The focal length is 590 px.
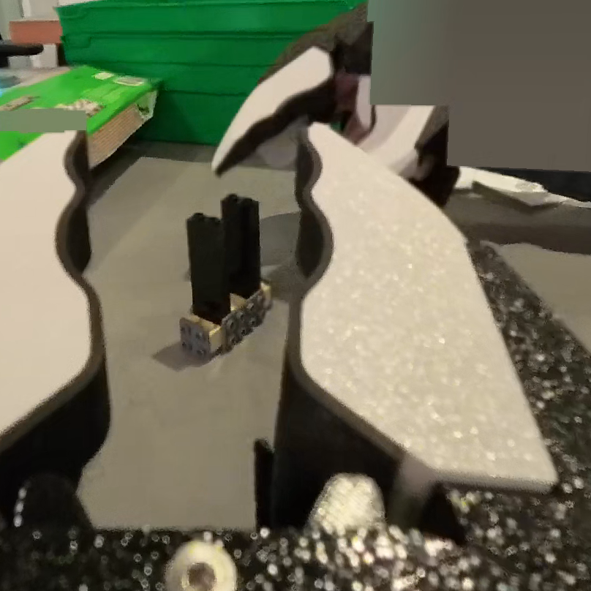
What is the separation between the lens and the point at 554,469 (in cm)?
7.3

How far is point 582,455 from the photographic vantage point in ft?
0.245

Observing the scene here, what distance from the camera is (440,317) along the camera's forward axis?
8.7cm

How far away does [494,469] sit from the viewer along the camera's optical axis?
72 mm

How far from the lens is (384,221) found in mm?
101

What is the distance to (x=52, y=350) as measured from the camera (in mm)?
73

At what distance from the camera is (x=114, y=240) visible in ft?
1.189

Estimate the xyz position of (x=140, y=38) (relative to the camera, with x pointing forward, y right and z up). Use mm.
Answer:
(476, -139, 228)

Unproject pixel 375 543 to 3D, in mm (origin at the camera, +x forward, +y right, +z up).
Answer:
(60, 6, -21)

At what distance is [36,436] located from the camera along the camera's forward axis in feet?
0.219

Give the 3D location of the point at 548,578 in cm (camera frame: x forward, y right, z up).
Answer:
(6.5, 2.2, -2.4)

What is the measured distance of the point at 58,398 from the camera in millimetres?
69
